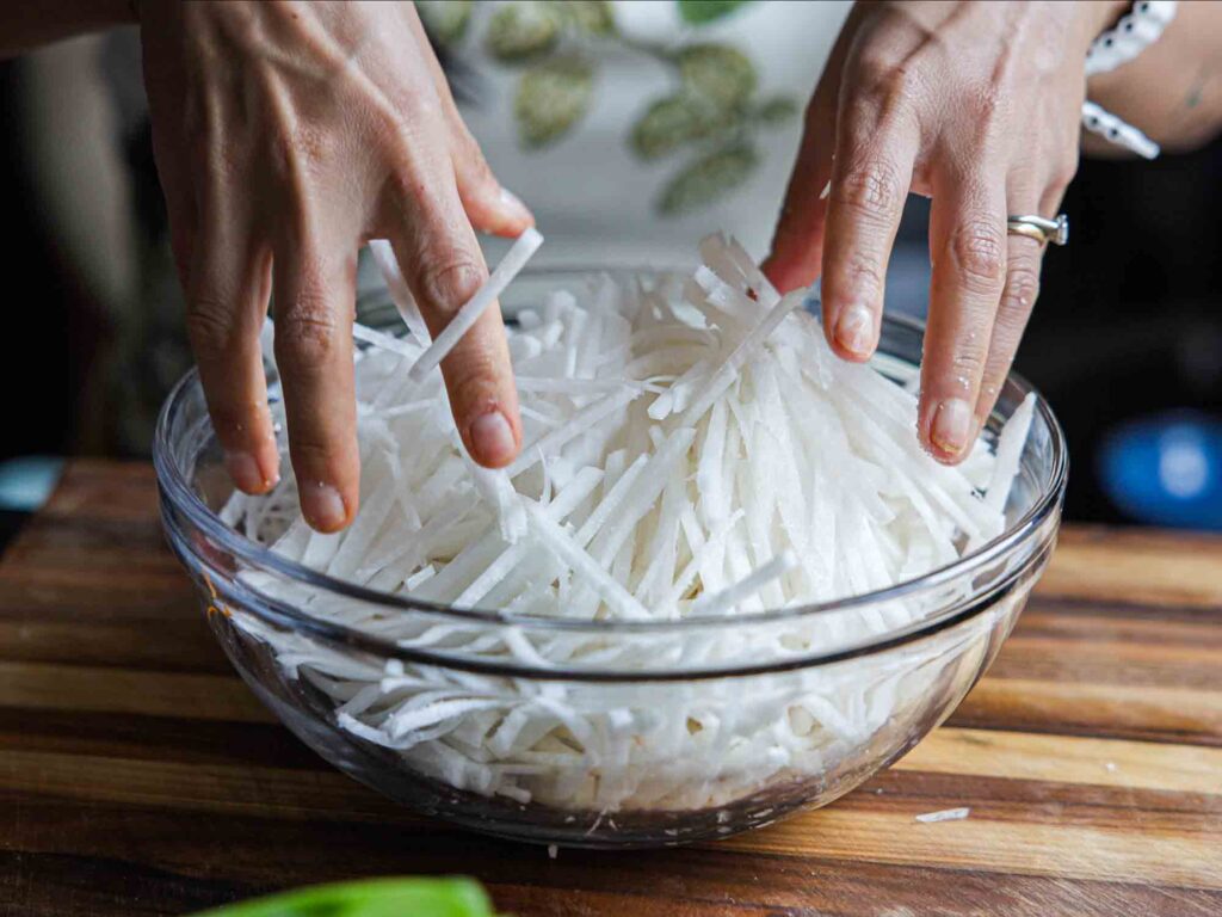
How broad is the glass mixing bowl in centimetres?
Answer:
20.1 cm
For a 11 cm opening, is the pile of shredded radish narrow enough? Return a boolean.
Answer:
false
